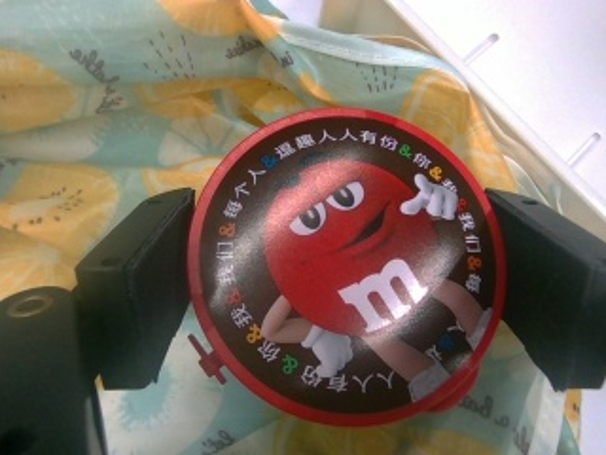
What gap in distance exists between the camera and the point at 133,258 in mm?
73

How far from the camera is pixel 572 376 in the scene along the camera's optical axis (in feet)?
0.242

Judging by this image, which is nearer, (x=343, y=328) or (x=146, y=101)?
(x=343, y=328)

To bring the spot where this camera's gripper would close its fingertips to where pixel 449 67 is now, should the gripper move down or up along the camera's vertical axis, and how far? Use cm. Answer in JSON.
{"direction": "up", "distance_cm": 4.8}

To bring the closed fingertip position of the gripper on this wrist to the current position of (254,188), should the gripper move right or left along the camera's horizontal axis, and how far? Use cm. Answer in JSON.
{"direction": "left", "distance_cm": 2.2}

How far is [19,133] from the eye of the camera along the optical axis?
144mm

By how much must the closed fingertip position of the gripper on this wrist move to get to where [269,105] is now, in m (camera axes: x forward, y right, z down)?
(0.036, -0.023, -0.046)

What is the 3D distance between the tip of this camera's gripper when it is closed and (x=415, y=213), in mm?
27

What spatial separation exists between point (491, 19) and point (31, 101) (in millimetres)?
194

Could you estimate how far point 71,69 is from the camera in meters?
0.113

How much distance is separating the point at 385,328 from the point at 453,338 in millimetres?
14

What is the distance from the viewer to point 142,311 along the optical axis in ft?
0.245

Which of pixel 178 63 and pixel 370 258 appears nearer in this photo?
pixel 370 258

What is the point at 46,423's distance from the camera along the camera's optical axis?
0.048 m

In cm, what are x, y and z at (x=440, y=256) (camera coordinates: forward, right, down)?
(8.6, 2.9, 0.6)

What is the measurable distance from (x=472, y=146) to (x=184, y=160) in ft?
0.325

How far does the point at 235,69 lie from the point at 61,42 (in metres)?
0.051

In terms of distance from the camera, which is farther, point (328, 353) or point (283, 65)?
point (283, 65)

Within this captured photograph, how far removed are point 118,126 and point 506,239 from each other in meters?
0.135

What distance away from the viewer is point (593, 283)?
0.068 m

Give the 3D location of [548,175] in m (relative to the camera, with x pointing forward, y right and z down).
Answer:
(0.136, 0.082, -0.017)

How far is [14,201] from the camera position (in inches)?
5.27

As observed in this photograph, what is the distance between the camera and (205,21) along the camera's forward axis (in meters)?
0.122

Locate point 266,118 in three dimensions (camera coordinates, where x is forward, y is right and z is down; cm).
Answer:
(14.9, -1.3, -3.9)

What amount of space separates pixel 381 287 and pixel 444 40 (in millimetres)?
149
